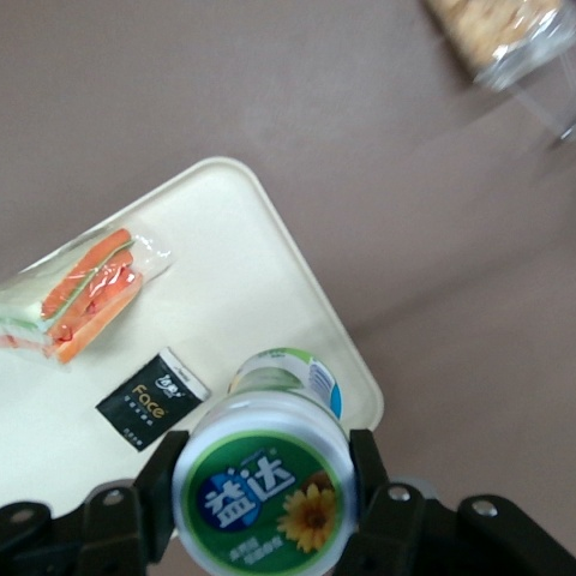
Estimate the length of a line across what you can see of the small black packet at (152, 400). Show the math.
Actual size ≈ 7.5 cm
Endpoints: (118, 430), (188, 370)
Size in the image = √((188 - 118)² + (430 - 370)²) = 92 px
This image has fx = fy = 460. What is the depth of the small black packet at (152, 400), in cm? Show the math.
Distance = focal length · actual size / size in the image = 460 · 7.5 / 92 = 37.5 cm
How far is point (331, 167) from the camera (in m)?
0.370
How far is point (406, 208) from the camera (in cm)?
37.5
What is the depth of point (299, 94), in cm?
36.0
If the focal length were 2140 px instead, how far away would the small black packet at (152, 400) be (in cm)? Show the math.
Distance = focal length · actual size / size in the image = 2140 · 7.5 / 92 = 174.5 cm
